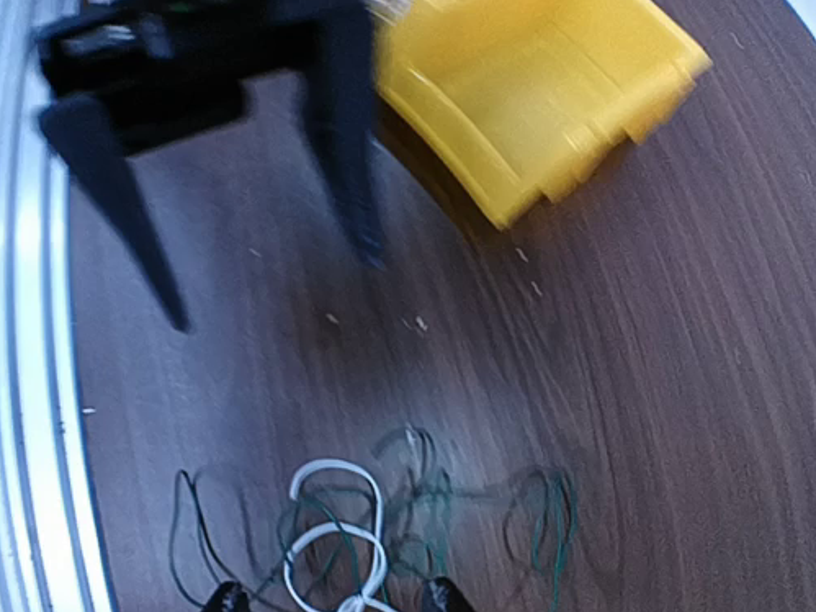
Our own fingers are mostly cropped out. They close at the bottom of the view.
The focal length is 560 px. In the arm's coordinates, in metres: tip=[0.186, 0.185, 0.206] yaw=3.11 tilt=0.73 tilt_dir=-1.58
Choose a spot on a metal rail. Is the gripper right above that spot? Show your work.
Metal rail: pixel (22, 568)
Spot straight below the gripper: (343, 529)
Gap right in the picture ≈ -0.192 m
Gap up in the picture ≈ -0.036 m
Picture right, in the arm's axes = (cos(yaw), sin(yaw)) = (cos(3.11), sin(3.11)) = (-1.000, 0.032)
Picture up, in the arm's axes = (-sin(yaw), cos(yaw)) = (-0.032, -1.000)
Move = gap right × picture right + gap up × picture up = -0.192 × (-1.000, 0.032) + (-0.036) × (-0.032, -1.000) = (0.193, 0.030) m
New position = tip + move = (0.186, 0.185) + (0.193, 0.030) = (0.379, 0.215) m
Length of the move = √(0.193² + 0.030²) = 0.195 m
Lined up (within 0.02 m)? 0.195 ≥ 0.02, so no
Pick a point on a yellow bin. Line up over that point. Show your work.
Yellow bin: pixel (527, 59)
Spot straight below the gripper: (343, 529)
Gap right in the picture ≈ 0.139 m
Gap up in the picture ≈ 0.303 m
Picture right, in the arm's axes = (cos(yaw), sin(yaw)) = (cos(3.11), sin(3.11)) = (-1.000, 0.032)
Picture up, in the arm's axes = (-sin(yaw), cos(yaw)) = (-0.032, -1.000)
Move = gap right × picture right + gap up × picture up = 0.139 × (-1.000, 0.032) + 0.303 × (-0.032, -1.000) = (-0.149, -0.299) m
New position = tip + move = (0.186, 0.185) + (-0.149, -0.299) = (0.037, -0.114) m
Length of the move = √((-0.149)² + (-0.299)²) = 0.334 m
Already lined up (within 0.02 m)? 0.334 ≥ 0.02, so no
